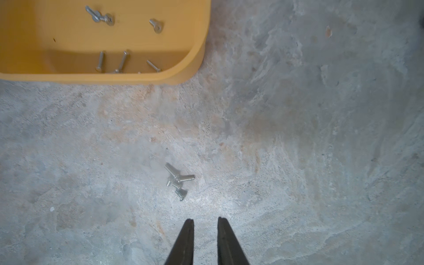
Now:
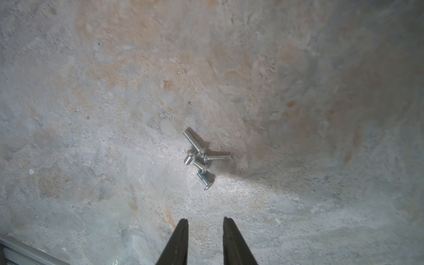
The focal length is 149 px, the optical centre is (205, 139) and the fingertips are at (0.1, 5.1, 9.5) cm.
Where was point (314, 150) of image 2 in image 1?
[238, 168]
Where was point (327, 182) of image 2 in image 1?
[249, 185]
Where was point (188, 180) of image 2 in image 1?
[170, 197]
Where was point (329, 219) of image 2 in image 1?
[257, 209]
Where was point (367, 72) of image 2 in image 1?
[252, 126]
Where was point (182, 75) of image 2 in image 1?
[161, 134]
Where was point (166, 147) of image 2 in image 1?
[154, 177]
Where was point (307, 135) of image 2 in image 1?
[233, 160]
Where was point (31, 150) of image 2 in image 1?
[55, 191]
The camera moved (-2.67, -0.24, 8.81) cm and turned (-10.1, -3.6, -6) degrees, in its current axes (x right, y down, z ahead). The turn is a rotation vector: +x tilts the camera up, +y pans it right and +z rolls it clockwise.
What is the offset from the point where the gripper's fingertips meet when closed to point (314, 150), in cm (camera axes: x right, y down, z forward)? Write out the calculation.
In image 1: (238, 168)
Lens distortion: small
Without the rotation = (238, 168) rotated by (10.1, 3.6, 6) degrees = (245, 145)
Parallax in x = 245 - 314 = -69 px
Pixels from centre = 245 - 205 = 40 px
Depth = (focal length · move right - pixels from centre · move ahead) / parallax = (149 · (-2.67) - 40 · 8.81) / (-69) = (-397.83 - 352.4) / (-69) = -750.23 / (-69) = 10.9 cm
Right of the camera = (x - centre x) · depth / focal length = (314 - 205) · 10.9 / 149 = 8.0 cm
Down from the camera = (y - centre y) · depth / focal length = (150 - 139) · 10.9 / 149 = 0.8 cm
Offset = (right, down, depth) - fingertips = (8.0, 0.8, 10.9) - (0.1, 5.1, 9.5) = (7.9, -4.3, 1.4) cm
Between the fingers? no
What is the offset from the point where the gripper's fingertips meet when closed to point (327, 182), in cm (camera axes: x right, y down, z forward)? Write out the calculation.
In image 1: (249, 185)
Lens distortion: small
Without the rotation = (249, 185) rotated by (10.1, 3.6, 6) degrees = (254, 163)
Parallax in x = 254 - 327 = -73 px
Pixels from centre = 254 - 205 = 49 px
Depth = (focal length · move right - pixels from centre · move ahead) / parallax = (149 · (-2.67) - 49 · 8.81) / (-73) = (-397.83 - 431.69) / (-73) = -829.52 / (-73) = 11.4 cm
Right of the camera ≈ 9.3 cm
Down from the camera ≈ 3.0 cm
Offset = (right, down, depth) - fingertips = (9.3, 3.0, 11.4) - (0.1, 5.1, 9.5) = (9.2, -2.1, 1.9) cm
Between the fingers? no
